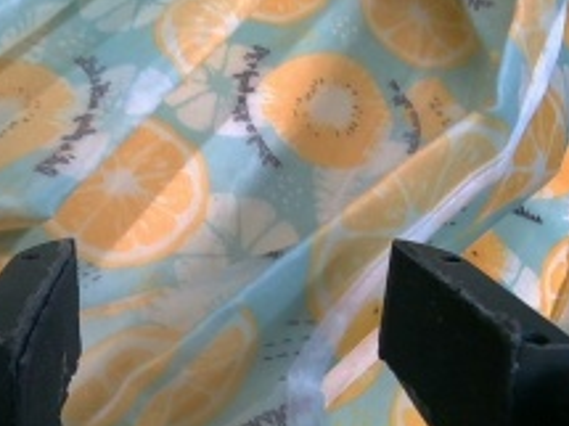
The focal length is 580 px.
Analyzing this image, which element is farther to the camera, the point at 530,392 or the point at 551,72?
the point at 551,72

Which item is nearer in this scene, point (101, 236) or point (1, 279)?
point (1, 279)

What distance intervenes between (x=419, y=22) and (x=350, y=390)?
0.500ft

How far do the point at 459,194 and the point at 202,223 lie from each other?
0.074m

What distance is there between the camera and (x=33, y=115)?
15.7cm

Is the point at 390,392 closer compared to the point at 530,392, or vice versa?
the point at 530,392

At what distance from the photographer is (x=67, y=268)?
8.8cm

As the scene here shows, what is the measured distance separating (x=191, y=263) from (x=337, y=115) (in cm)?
7.9

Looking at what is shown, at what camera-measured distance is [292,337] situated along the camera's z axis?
128 mm

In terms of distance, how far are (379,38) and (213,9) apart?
0.275 feet

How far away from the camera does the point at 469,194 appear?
6.00 inches

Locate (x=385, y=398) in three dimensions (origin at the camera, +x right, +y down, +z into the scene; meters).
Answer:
(0.029, 0.055, 0.174)

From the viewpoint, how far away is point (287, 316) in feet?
0.423

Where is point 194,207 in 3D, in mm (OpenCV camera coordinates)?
(-29, -2, 179)

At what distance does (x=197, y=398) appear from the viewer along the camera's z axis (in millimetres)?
121

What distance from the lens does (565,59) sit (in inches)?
7.41

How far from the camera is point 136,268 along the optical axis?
0.165 metres

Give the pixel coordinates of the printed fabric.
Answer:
(152,128)
